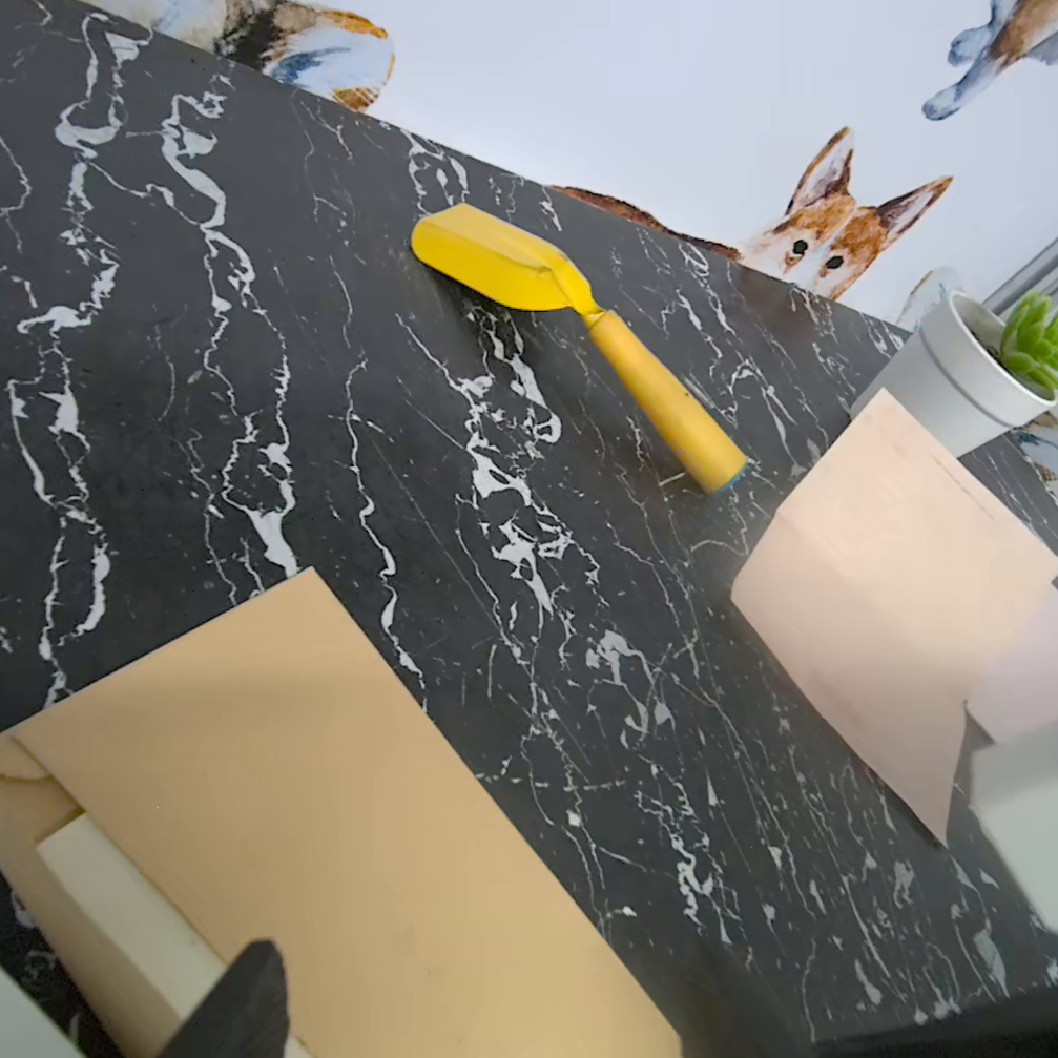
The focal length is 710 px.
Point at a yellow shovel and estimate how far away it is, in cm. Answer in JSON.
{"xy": [478, 248], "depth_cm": 34.1}
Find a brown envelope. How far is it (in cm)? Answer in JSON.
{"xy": [261, 765], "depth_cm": 19.2}
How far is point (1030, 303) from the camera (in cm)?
42.7
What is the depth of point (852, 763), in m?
0.31
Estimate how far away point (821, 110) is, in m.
0.50
